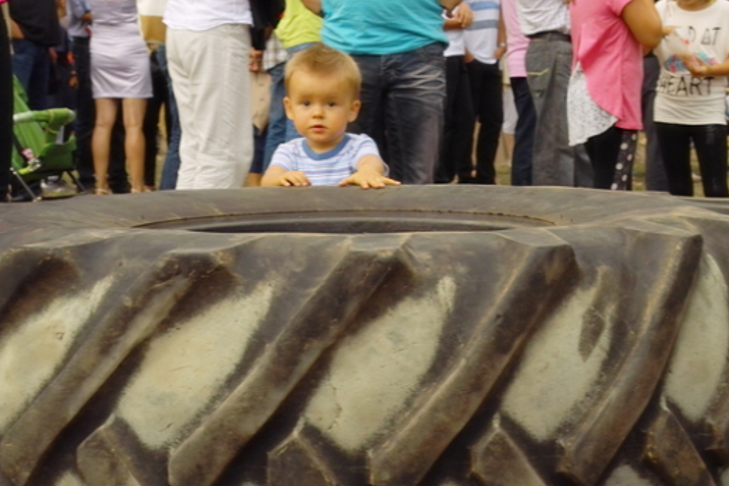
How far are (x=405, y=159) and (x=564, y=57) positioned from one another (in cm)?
254

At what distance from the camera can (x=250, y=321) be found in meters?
2.12

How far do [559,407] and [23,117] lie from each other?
6.99 meters

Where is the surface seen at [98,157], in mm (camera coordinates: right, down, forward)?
(-1830, -592, 9886)

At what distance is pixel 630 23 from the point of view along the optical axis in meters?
6.78

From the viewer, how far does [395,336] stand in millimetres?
2113

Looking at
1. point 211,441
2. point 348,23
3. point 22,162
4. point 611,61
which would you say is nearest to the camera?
point 211,441

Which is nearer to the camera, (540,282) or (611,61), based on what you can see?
(540,282)

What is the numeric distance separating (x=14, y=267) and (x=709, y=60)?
18.4ft

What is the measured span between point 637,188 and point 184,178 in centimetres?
560

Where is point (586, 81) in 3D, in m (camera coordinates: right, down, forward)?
(1.07, -0.77, 6.95)

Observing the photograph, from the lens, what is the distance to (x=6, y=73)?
4052mm

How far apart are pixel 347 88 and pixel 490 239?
204cm

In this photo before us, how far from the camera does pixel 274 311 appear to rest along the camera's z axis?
2.11 metres

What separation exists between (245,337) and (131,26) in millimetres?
7706

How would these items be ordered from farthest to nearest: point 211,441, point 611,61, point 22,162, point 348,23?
point 22,162, point 611,61, point 348,23, point 211,441

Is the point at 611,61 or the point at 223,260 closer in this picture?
the point at 223,260

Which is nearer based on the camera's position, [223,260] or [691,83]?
[223,260]

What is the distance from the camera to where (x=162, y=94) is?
10.1 meters

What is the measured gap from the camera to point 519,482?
2.10m

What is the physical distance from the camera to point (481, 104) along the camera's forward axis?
33.9ft

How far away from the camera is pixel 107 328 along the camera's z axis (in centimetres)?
214

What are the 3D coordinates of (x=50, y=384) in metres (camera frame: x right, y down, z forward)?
(-0.48, 0.21, 2.17)
